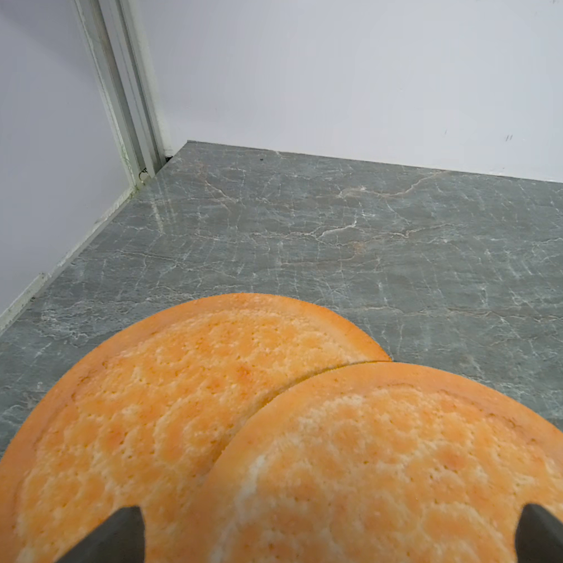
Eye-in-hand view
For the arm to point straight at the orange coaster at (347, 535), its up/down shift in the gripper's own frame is 2.7 inches down.
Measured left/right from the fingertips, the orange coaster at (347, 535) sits 0.5 inches to the right.
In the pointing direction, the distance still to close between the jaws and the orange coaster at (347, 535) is 1.8 inches.
